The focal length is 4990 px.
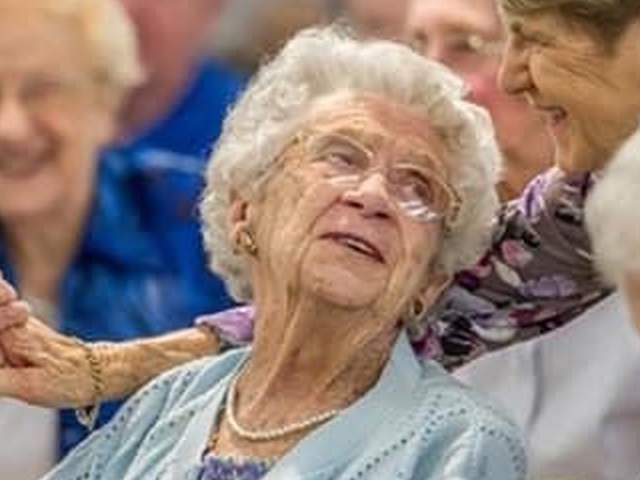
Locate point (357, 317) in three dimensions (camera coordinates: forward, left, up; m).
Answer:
(5.27, -0.04, -0.08)

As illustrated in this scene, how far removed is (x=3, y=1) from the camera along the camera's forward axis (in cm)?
843

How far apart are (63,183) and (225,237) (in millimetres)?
2548

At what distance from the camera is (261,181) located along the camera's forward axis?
5.48 m

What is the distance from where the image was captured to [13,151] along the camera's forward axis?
8182 millimetres

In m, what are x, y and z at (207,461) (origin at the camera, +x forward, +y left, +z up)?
(5.31, 0.12, -0.24)

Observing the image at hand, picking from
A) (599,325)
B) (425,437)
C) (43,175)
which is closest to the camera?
(425,437)

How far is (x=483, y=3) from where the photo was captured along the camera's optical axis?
23.7 ft

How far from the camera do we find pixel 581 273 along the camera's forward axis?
5.59 metres

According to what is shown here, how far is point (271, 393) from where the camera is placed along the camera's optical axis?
5.38 meters

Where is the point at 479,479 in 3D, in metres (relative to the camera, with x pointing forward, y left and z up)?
(4.95, -0.16, -0.24)

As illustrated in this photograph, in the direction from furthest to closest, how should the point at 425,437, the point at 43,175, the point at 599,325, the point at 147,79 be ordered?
the point at 147,79
the point at 43,175
the point at 599,325
the point at 425,437

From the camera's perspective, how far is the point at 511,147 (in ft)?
21.5

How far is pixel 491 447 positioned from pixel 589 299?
2.49ft

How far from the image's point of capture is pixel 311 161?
17.7 feet

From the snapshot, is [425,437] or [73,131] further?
[73,131]

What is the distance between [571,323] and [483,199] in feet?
2.11

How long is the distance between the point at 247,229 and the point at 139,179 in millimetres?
2870

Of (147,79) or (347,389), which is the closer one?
(347,389)

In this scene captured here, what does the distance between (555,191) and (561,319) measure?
0.26 metres

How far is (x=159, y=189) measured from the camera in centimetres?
833

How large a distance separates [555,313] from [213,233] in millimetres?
401
